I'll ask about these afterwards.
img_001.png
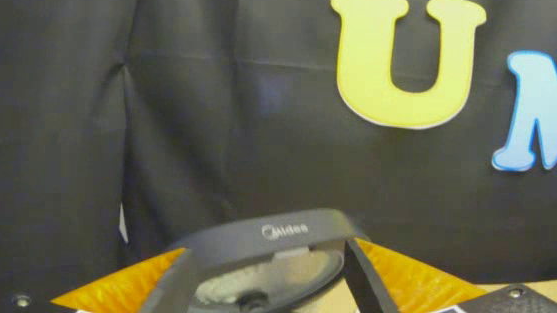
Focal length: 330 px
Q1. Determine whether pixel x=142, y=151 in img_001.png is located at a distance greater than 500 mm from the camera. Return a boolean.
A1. True

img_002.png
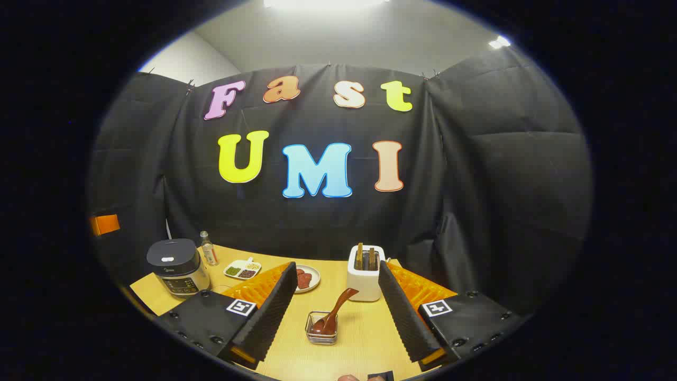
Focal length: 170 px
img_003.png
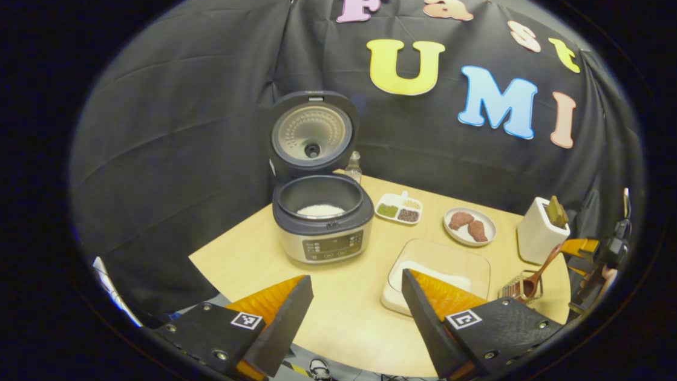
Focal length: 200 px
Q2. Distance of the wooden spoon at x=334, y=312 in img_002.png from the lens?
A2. Around 322 mm.

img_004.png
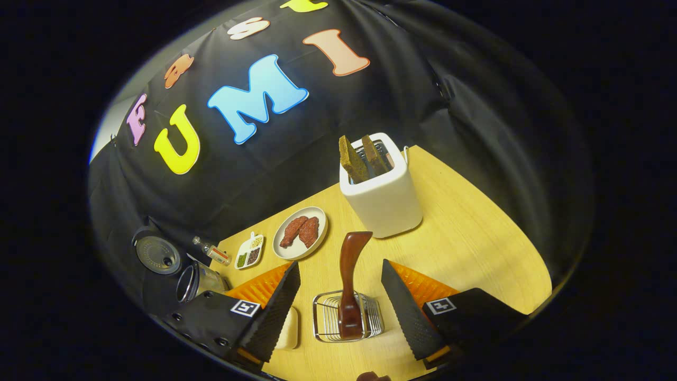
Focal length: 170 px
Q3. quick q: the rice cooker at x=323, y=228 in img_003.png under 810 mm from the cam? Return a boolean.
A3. True

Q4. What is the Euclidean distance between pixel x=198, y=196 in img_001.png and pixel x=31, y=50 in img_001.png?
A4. Somewhere around 641 mm.

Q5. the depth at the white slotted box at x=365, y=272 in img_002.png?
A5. 457 mm from the camera.

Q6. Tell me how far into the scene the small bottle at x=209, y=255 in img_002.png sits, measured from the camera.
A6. The camera is 575 mm from the small bottle at x=209, y=255 in img_002.png.

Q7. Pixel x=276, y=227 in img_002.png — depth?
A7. About 854 mm from the camera.

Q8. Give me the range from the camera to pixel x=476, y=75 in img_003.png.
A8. Depth: 527 mm.

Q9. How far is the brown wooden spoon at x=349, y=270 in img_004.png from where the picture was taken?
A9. 181 mm.

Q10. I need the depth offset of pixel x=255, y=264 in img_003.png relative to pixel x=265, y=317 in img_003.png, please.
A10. Pixel x=255, y=264 in img_003.png sits 393 mm further back.

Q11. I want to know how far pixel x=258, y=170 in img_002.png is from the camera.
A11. Estimated at 804 mm.

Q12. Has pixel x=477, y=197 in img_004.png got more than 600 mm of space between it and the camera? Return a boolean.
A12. False

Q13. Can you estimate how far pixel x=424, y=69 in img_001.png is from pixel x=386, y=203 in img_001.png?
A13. Straight line: 373 mm.

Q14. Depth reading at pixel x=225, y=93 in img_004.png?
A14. It's about 430 mm away.

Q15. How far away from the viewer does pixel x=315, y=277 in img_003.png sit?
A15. The depth is 448 mm.

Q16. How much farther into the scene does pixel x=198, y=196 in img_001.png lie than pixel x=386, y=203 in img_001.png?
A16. Around 168 mm, I think.

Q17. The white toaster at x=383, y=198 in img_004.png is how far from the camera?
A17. 266 mm.

